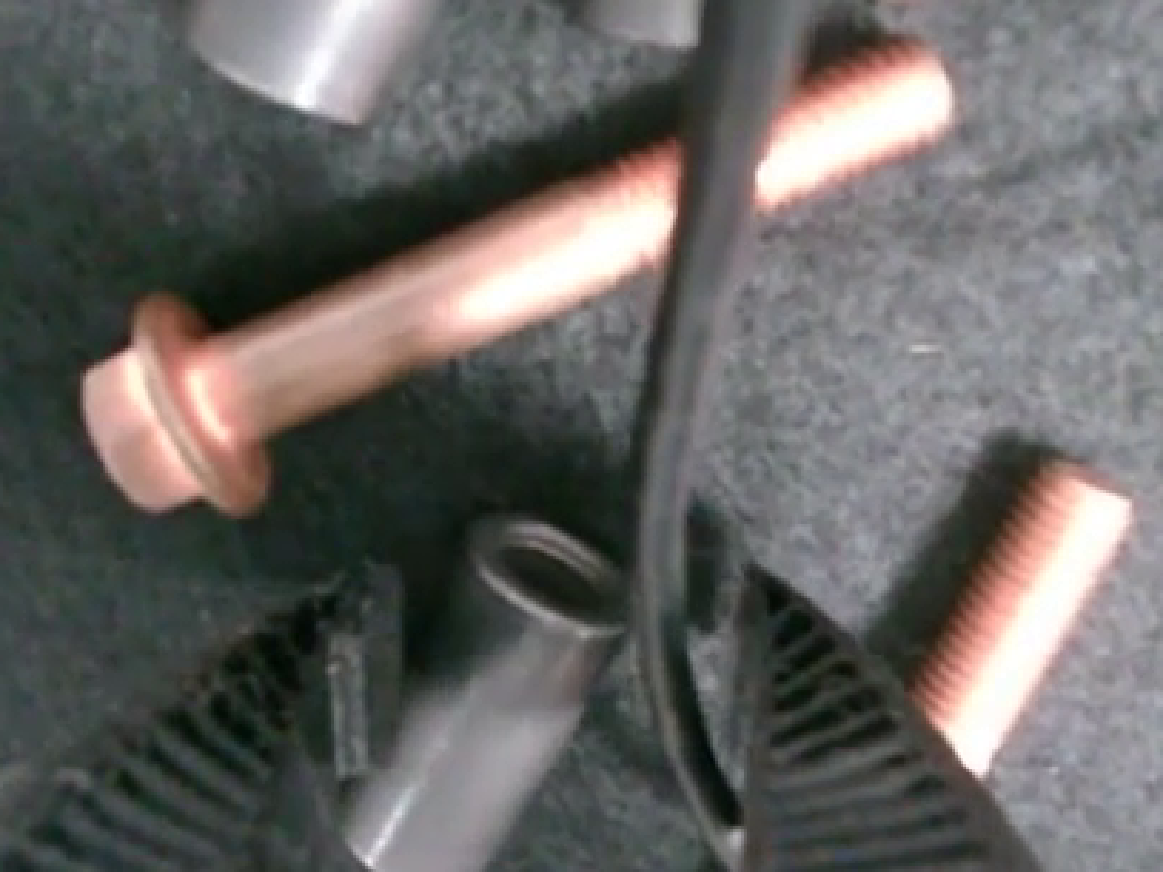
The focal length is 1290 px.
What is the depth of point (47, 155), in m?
0.135
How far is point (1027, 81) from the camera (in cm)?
11.9
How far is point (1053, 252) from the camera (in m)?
0.125
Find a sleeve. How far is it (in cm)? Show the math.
Pixel: (480, 739)
Edges: (420, 681), (565, 748)
Apparent size = sqrt((565 - 420)^2 + (748 - 681)^2) = 160 px
Actual size ≈ 1.6 cm
Distance = focal length * actual size / apparent size = 1290 * 1.6 / 160 = 12.9 cm
